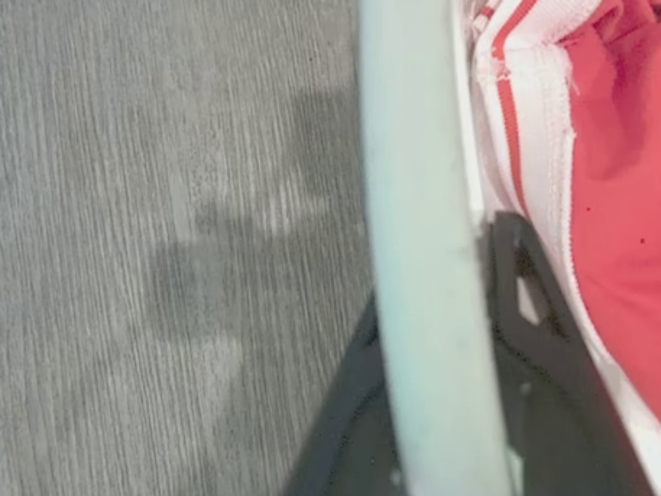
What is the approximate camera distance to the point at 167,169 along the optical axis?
0.38m

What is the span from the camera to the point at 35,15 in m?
0.37

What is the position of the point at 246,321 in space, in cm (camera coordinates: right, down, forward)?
(-4.0, 3.6, 38.0)

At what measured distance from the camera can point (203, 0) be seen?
365 mm

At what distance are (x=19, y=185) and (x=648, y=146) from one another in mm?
320

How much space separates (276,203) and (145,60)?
0.317 feet

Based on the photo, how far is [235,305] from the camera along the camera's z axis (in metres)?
0.38

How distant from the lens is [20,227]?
0.39 meters

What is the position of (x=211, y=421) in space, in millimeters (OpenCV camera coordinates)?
(-56, 84, 387)

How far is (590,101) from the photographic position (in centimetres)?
16.2

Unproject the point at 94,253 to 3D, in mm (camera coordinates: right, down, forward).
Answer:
(-113, 1, 383)

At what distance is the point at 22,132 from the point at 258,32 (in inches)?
4.86

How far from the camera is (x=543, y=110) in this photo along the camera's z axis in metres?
0.15

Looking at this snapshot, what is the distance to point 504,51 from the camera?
159 millimetres

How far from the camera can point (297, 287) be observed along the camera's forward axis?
37.6 centimetres
